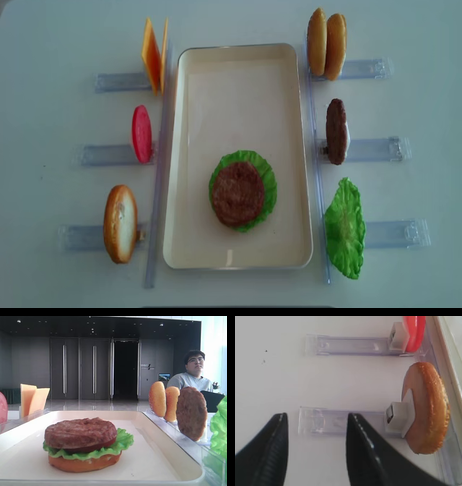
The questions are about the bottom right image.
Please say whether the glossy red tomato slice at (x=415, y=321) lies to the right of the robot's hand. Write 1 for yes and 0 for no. 1
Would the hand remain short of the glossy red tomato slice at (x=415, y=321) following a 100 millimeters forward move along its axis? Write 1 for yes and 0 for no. 1
